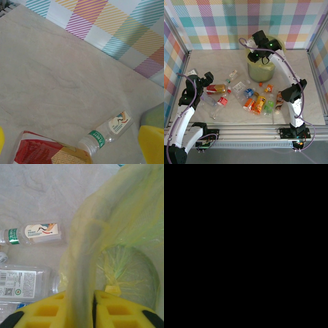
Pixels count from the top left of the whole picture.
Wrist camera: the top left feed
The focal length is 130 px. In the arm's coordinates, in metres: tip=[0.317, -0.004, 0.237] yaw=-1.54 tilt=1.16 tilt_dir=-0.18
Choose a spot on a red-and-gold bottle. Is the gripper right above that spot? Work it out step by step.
Red-and-gold bottle: at (54, 153)
Where the gripper would land: (27, 161)
Gap right in the picture ≈ 0.042 m
Gap up in the picture ≈ 0.013 m
Picture right, in the arm's axes = (cos(yaw), sin(yaw)) = (cos(-1.54), sin(-1.54)) = (0.031, -1.000)
Picture up, in the arm's axes = (-sin(yaw), cos(yaw)) = (1.000, 0.031)
Move = gap right * picture right + gap up * picture up = 0.042 * (0.031, -1.000) + 0.013 * (1.000, 0.031) = (0.014, -0.042) m
Goal = tip + move = (0.317, -0.004) + (0.014, -0.042) = (0.331, -0.046) m
Length of the move = sqrt(0.014^2 + (-0.042)^2) = 0.044 m
Lined up (within 0.02 m)? 0.044 >= 0.02, so no
